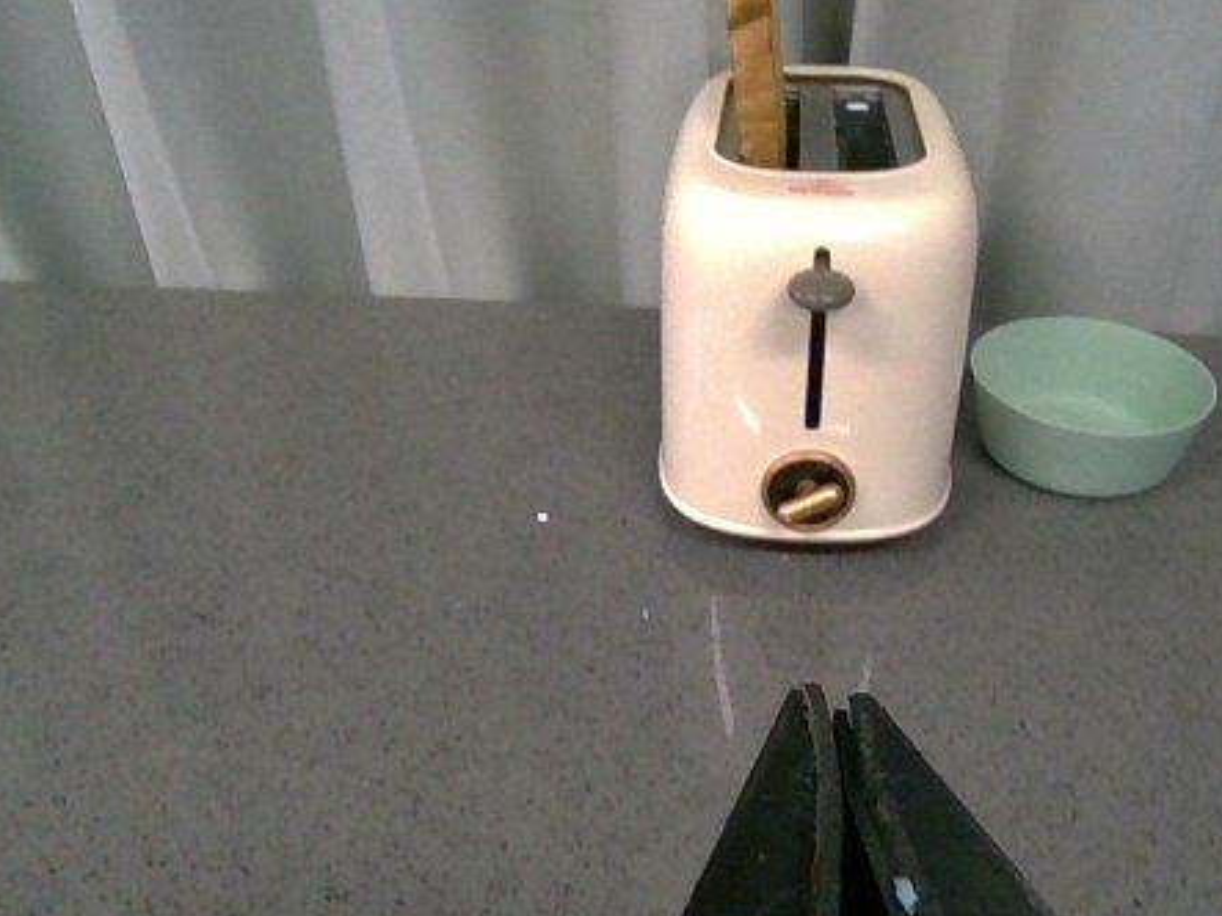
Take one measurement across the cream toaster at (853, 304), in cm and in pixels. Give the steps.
Actual span ~ 12.3 cm
Edges: (662, 302), (968, 306)
Span in the image = sqrt((968 - 662)**2 + (306 - 302)**2) = 306 px
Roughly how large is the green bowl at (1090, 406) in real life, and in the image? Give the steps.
Actual span ~ 11.2 cm
Edges: (977, 406), (1212, 406)
Span in the image = 1212 - 977 = 235 px
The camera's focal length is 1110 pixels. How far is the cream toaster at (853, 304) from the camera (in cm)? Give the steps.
Depth = focal length * actual span / span in the image = 1110 * 12.3 / 306 = 44.6 cm
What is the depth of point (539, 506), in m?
0.53
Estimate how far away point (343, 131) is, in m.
0.66
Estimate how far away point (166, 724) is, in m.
0.41
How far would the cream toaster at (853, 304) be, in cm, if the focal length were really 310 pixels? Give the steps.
Depth = focal length * actual span / span in the image = 310 * 12.3 / 306 = 12.5 cm
